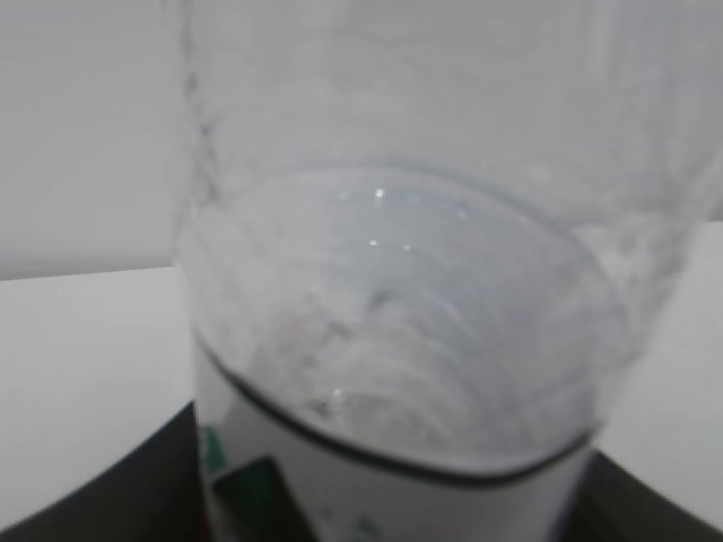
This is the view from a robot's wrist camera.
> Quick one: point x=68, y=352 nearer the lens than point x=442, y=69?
yep
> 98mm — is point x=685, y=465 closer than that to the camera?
nope
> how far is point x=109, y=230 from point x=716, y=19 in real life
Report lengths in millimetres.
about 392mm
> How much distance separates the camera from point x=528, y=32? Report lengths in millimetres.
about 323mm
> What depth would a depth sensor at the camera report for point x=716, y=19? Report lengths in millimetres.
about 348mm
